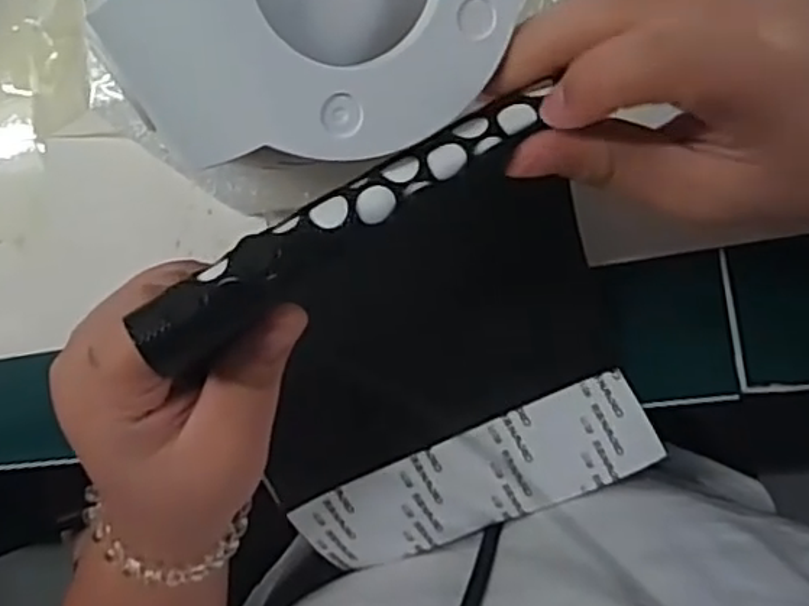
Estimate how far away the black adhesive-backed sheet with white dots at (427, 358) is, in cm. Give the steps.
Edge pixels: (139, 355), (572, 197)
Actual size ≈ 14.5 cm
Size in the image = √((572 - 139)² + (355 - 197)²) = 461 px
Focal length ≈ 830 px
Distance from the camera = focal length × actual size / size in the image = 830 × 14.5 / 461 = 26.1 cm
